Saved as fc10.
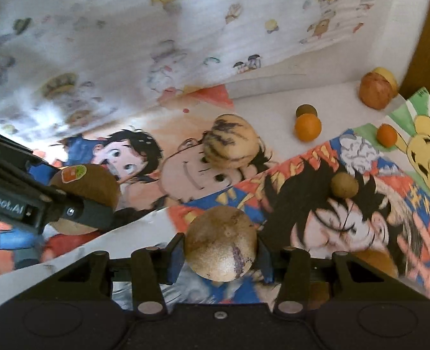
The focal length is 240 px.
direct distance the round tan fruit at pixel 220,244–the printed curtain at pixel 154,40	7 inches.
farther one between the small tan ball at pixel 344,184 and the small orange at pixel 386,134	The small orange.
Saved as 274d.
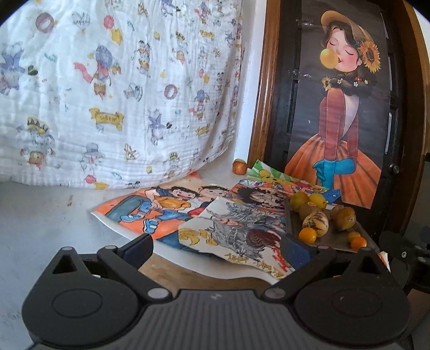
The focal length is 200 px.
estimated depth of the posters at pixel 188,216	15 inches.
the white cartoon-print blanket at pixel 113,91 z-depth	11 inches.
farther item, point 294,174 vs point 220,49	Point 294,174.
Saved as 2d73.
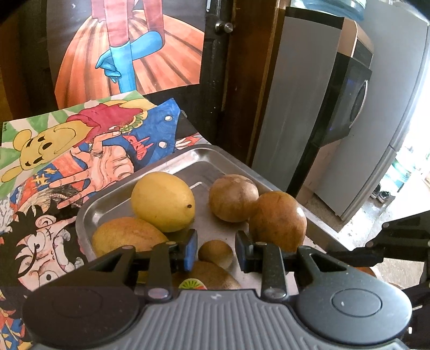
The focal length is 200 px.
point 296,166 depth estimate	30 inches.
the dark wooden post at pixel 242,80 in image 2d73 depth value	31 inches.
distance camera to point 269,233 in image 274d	13 inches.
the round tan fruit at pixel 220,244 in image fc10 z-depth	5 inches.
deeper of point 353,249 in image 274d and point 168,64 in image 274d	Point 168,64 in image 274d.
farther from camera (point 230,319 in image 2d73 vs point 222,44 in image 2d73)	Point 222,44 in image 2d73.
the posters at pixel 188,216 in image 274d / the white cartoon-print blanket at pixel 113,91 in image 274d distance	11 inches.
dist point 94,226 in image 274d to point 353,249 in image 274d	19 inches.
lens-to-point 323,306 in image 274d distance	2 inches.
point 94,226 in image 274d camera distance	12 inches.
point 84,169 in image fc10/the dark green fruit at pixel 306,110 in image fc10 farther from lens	The dark green fruit at pixel 306,110 in image fc10.
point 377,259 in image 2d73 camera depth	5 inches.
